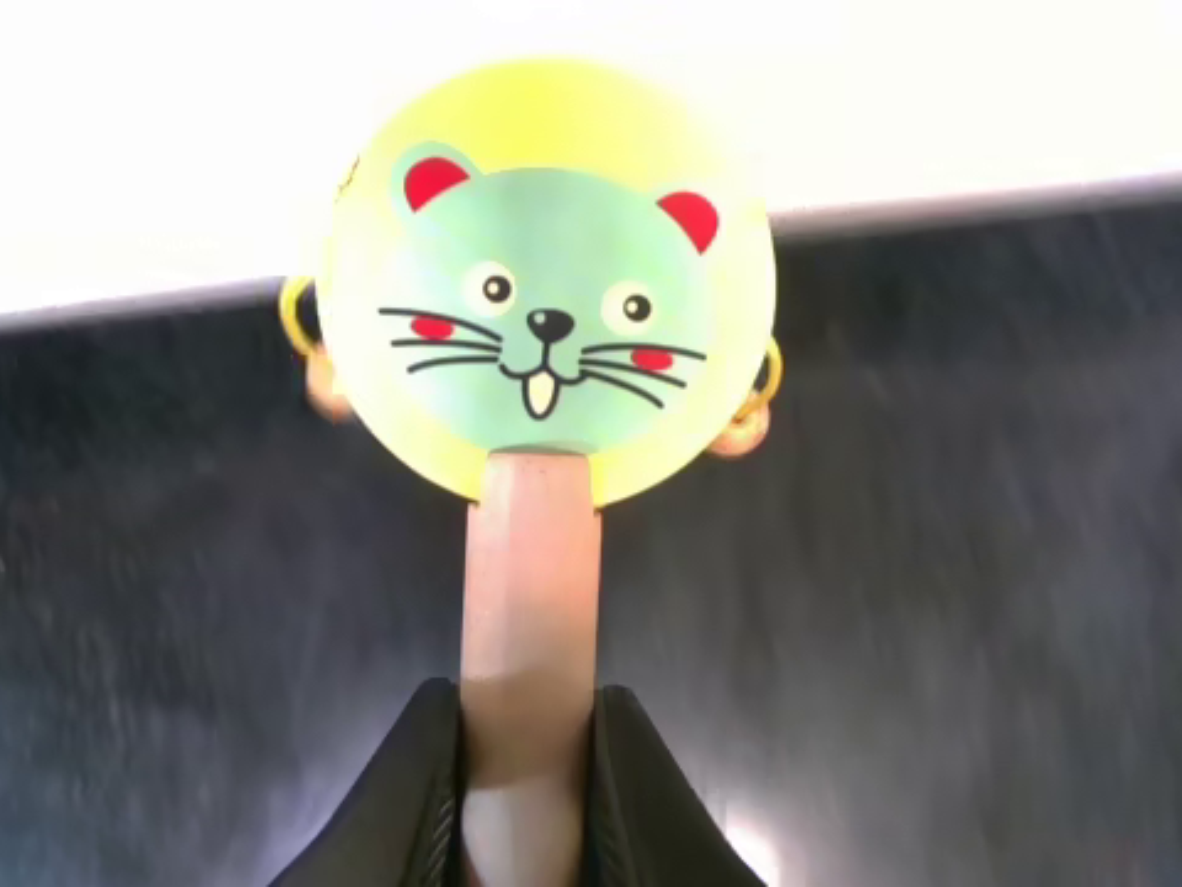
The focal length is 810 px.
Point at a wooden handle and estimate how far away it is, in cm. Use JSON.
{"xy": [533, 558], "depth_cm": 8.6}
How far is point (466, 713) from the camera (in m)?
0.085
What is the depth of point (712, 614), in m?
0.227
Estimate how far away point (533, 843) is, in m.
0.081
